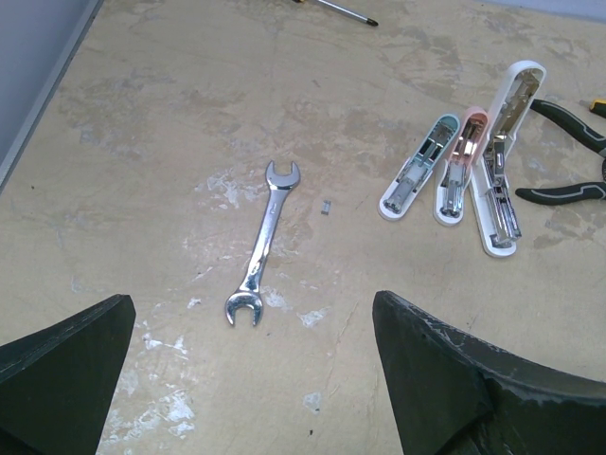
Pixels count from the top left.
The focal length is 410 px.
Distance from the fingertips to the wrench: 221 mm.
